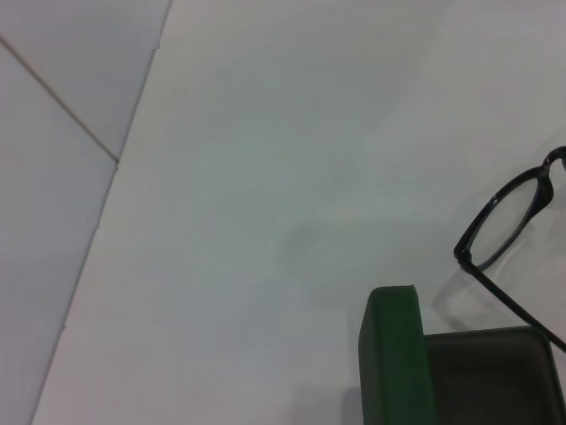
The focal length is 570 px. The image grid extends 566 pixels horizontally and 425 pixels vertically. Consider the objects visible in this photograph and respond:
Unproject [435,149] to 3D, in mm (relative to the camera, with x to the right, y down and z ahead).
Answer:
(97, -40, 367)

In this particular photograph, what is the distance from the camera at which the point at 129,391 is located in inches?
13.70

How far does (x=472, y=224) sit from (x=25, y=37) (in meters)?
0.303

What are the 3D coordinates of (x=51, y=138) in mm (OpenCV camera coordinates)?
(-157, -50, 389)

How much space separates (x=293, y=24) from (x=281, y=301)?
0.251 m

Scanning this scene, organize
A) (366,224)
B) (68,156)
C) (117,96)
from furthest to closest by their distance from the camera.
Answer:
1. (117,96)
2. (68,156)
3. (366,224)

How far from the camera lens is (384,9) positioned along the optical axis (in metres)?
0.455

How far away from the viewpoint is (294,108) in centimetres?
43.0

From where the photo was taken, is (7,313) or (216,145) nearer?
(7,313)

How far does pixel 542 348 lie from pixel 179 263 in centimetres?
22.6

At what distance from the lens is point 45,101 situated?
386 mm

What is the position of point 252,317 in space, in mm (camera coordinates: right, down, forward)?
(-19, 64, 347)

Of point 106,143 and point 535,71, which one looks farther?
point 106,143

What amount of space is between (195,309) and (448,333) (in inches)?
6.22

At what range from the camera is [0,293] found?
1.118 ft

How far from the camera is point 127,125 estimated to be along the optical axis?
0.478 m

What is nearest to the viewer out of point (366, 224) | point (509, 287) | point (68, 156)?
point (509, 287)

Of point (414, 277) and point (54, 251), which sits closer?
point (414, 277)

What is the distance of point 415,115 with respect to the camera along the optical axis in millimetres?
388

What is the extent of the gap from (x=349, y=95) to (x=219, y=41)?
0.150 m

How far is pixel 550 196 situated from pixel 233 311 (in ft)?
0.627

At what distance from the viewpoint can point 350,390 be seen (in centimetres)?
30.4

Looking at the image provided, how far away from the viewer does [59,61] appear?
402 mm
